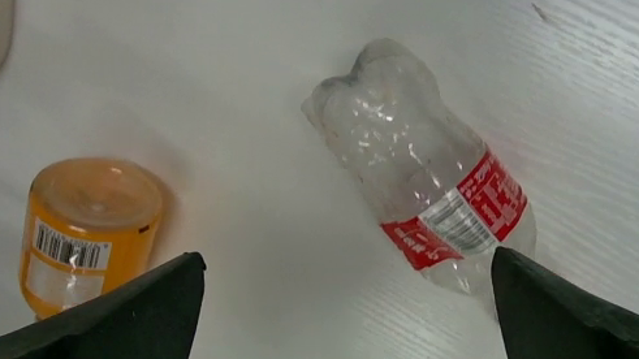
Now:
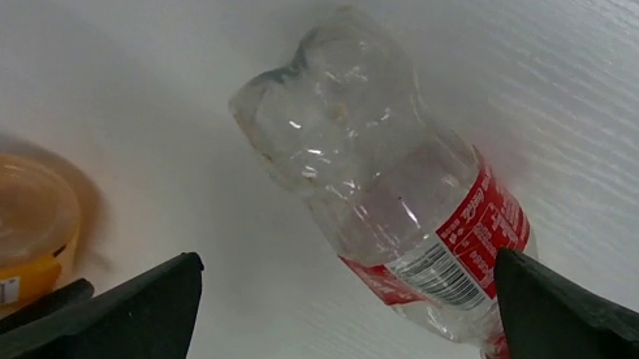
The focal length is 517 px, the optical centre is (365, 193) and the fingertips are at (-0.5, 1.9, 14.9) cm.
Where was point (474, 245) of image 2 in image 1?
[484, 199]
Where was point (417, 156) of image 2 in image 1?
[439, 137]
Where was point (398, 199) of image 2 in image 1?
[427, 166]
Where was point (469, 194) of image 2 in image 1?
[479, 163]
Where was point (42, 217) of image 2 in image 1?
[132, 205]
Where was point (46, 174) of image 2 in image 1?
[140, 178]
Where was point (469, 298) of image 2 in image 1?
[483, 240]
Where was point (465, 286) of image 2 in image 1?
[479, 231]
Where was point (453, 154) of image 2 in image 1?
[466, 137]
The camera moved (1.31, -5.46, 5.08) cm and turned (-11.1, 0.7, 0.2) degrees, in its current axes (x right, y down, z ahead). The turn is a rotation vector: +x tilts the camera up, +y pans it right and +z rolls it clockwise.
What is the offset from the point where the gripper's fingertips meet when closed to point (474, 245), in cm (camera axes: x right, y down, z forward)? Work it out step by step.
In image 1: (484, 199)
Lens distortion: small
With the camera's turn undone = (484, 199) rotated by (11.1, -0.7, -0.2) degrees = (479, 97)
Shift in y = 97 − 245 = -148 px
Pixels from centre = 97 − 193 = -96 px
Depth = (focal length × move down − pixels from centre × move ahead) / shift = (517 × (-5.46) − (-96) × 5.08) / (-148) = (-2822.82 − (-487.68)) / (-148) = -2335.14 / (-148) = 15.8 cm
Right of the camera = (x − centre x) × depth / focal length = (474 − 365) × 15.8 / 517 = 3.3 cm
Down from the camera = (y − centre y) × depth / focal length = (245 − 193) × 15.8 / 517 = 1.6 cm
Offset = (right, down, depth) − fingertips = (3.3, 1.6, 15.8) − (-0.5, 1.9, 14.9) = (3.8, -0.3, 0.9) cm
Between the fingers? maybe
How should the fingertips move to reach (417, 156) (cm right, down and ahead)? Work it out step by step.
In image 1: (439, 137)
Lens distortion: small
With the camera's turn undone = (439, 137) rotated by (11.1, -0.7, -0.2) degrees = (435, 32)
Shift in y = 32 − 156 = -124 px
Pixels from centre = 32 − 193 = -161 px
Depth = (focal length × move down − pixels from centre × move ahead) / shift = (517 × (-5.46) − (-161) × 5.08) / (-124) = (-2822.82 − (-817.88)) / (-124) = -2004.94 / (-124) = 16.2 cm
Right of the camera = (x − centre x) × depth / focal length = (417 − 365) × 16.2 / 517 = 1.6 cm
Down from the camera = (y − centre y) × depth / focal length = (156 − 193) × 16.2 / 517 = -1.2 cm
Offset = (right, down, depth) − fingertips = (1.6, -1.2, 16.2) − (-0.5, 1.9, 14.9) = (2.1, -3.1, 1.3) cm
Between the fingers? no
